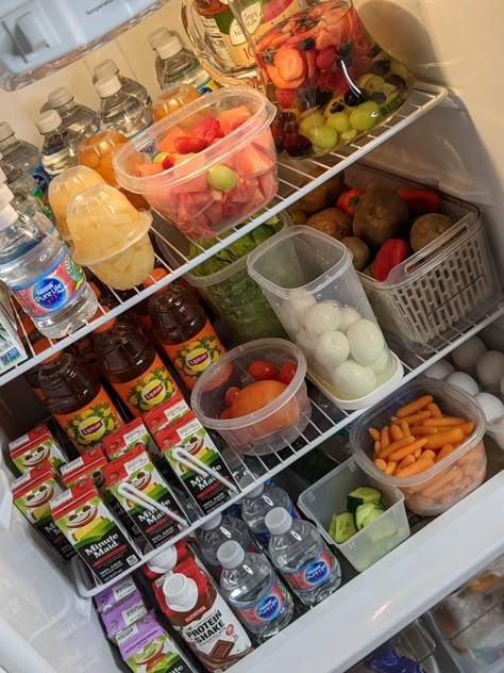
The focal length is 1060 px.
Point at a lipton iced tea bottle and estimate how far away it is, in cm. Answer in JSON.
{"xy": [183, 330], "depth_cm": 115.9}
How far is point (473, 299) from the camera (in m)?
1.199
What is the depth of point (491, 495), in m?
1.124
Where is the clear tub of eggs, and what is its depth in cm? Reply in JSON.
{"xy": [326, 314], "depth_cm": 110.7}
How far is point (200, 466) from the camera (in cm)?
110.0
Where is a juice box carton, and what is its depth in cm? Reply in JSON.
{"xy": [94, 531], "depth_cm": 105.5}
